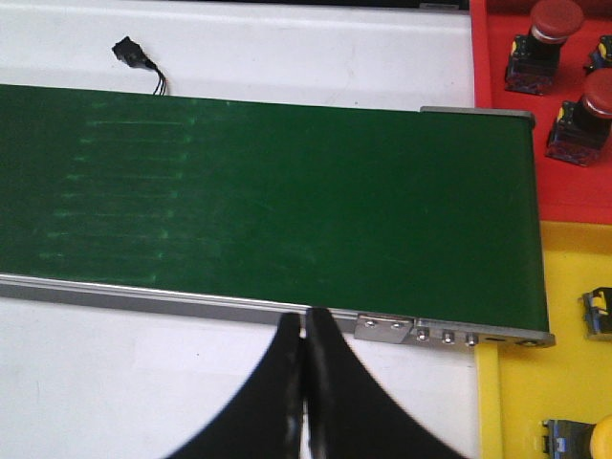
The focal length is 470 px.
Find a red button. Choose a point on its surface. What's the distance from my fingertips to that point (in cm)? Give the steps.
Where the fingertips would meet: at (314, 347), depth ≈ 11.7 cm
Red button: at (557, 18), depth ≈ 35.7 cm
Forward = object depth - fingertip depth = 35.7 - 11.7 = 24.0 cm
Right of the fingertips ≈ 18.9 cm
Down from the fingertips ≈ -18.2 cm
Straight-line distance = sqrt(forward^2 + right^2 + down^2) = sqrt(24.0^2 + 18.9^2 + (-18.2)^2) = 35.6 cm
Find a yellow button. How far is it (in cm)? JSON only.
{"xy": [602, 432], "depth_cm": 24.0}
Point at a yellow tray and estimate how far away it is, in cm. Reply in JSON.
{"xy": [528, 386], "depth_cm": 32.2}
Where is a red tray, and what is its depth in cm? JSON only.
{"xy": [575, 193], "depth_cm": 37.8}
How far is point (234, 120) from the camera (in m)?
0.344
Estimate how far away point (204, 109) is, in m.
0.349
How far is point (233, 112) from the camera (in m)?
0.347
